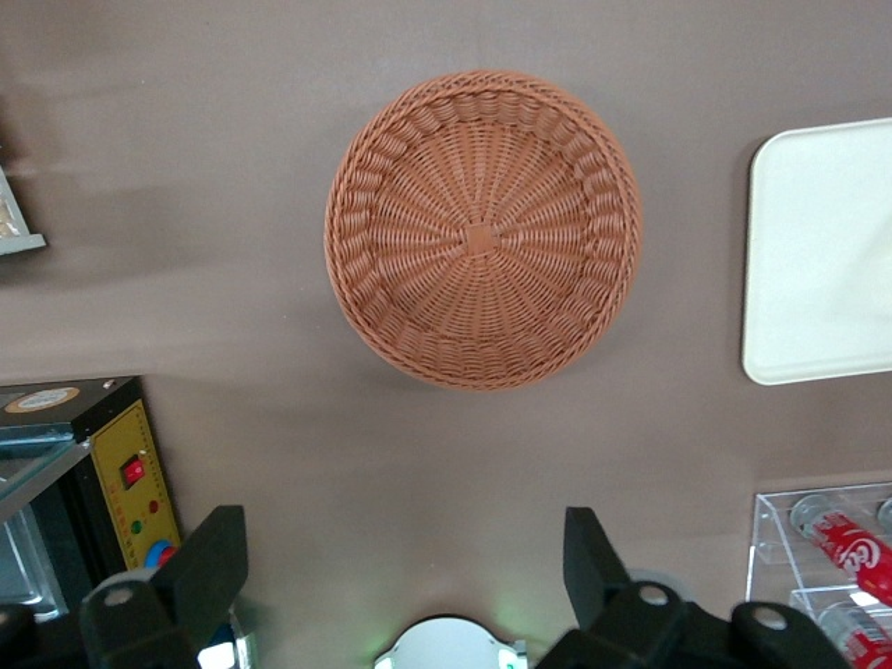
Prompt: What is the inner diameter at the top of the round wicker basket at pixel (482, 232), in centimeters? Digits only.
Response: 27.3

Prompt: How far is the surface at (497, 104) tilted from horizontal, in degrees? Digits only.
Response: 63

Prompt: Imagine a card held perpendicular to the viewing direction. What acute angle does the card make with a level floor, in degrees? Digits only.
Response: 17

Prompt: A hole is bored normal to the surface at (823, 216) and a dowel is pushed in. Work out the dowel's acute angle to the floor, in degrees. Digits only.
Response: 90

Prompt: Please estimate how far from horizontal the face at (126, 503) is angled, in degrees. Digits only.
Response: 88

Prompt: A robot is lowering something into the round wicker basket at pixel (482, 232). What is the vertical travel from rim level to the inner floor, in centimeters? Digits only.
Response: 4.7

